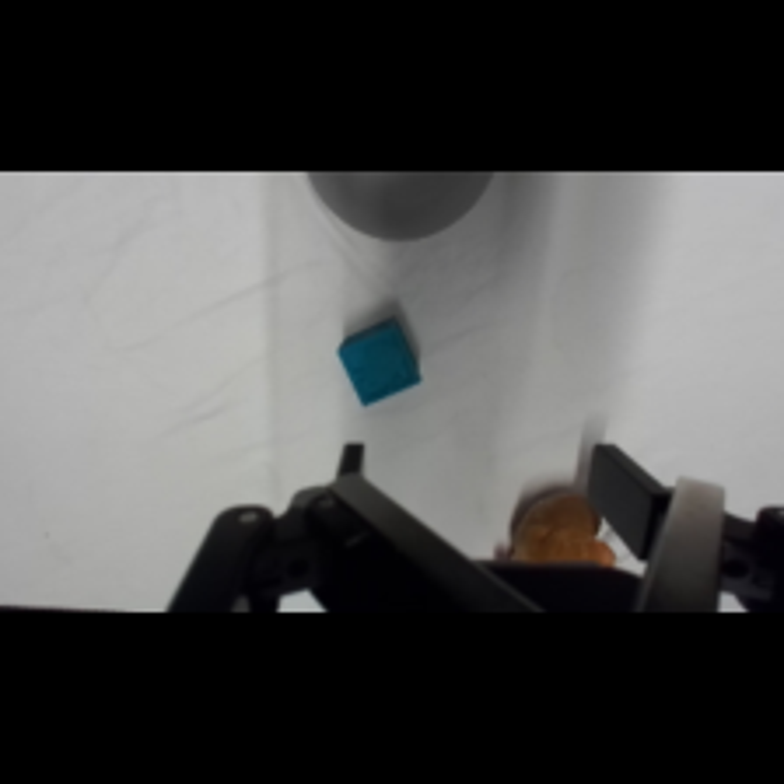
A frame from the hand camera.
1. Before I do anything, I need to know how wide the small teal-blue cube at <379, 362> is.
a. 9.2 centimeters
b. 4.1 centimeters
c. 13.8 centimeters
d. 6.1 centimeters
d
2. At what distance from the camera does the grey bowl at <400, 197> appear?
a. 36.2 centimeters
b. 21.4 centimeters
a
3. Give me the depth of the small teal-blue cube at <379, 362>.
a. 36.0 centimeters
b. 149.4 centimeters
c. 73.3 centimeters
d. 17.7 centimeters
a
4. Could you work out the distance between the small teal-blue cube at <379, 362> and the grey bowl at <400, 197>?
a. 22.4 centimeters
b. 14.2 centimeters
b
